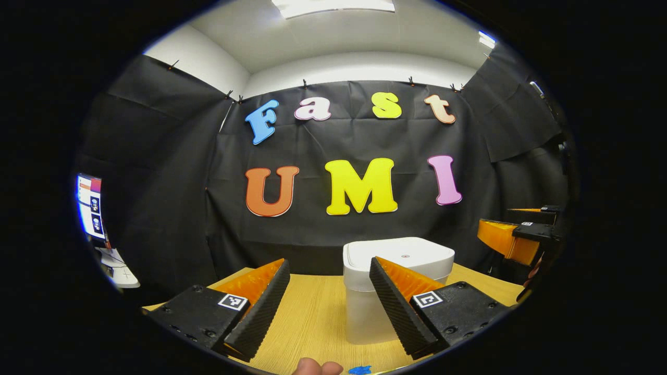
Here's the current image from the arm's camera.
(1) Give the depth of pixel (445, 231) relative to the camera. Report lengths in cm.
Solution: 68.9 centimeters
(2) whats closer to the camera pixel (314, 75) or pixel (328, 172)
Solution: pixel (328, 172)
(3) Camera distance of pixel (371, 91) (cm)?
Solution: 86.0 centimeters
